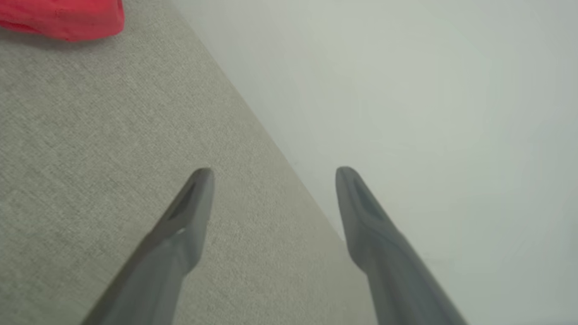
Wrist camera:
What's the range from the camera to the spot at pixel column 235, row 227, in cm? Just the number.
29
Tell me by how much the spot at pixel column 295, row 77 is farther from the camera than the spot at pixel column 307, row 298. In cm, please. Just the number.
24
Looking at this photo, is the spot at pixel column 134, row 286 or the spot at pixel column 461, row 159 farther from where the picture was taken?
spot at pixel column 461, row 159
